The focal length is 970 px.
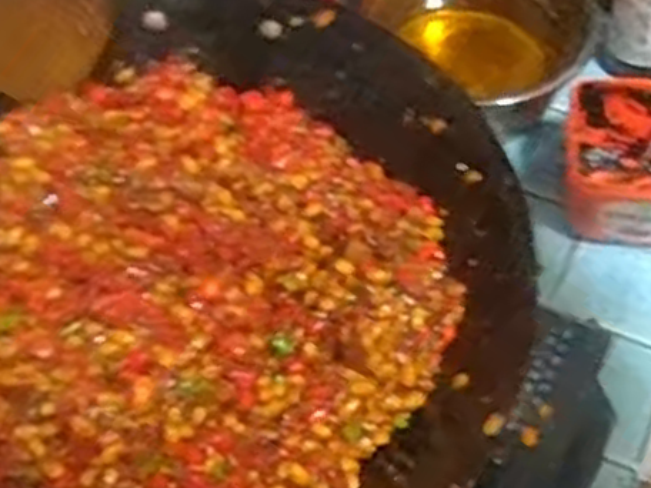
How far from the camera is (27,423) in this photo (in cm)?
48.0

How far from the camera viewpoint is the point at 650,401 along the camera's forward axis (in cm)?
67.9

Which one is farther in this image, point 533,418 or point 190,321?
point 533,418

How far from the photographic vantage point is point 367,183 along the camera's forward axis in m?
0.570

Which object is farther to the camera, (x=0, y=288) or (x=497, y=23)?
(x=497, y=23)

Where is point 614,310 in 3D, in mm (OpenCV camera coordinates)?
(220, 51, 719)

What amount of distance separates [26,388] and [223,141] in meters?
0.176

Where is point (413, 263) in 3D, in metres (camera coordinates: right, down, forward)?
(0.049, 0.011, 0.535)

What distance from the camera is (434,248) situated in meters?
0.543

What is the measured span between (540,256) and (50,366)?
1.302 feet

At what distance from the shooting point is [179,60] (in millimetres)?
612

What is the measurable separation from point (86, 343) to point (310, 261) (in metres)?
0.128

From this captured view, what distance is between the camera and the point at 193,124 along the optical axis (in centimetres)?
58.0

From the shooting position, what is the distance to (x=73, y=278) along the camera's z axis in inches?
21.04

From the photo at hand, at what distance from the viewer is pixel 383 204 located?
22.00 inches

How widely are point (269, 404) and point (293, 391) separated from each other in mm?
16

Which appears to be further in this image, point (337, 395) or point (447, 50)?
point (447, 50)

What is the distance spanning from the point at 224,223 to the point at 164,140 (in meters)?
0.062

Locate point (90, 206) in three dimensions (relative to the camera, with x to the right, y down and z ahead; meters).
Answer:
(-0.128, -0.021, 0.553)

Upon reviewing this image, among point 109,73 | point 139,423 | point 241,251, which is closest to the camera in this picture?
point 139,423

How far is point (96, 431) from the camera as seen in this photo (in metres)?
0.478

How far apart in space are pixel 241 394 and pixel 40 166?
0.172 meters

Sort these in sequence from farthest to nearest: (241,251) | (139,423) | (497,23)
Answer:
(497,23) → (241,251) → (139,423)
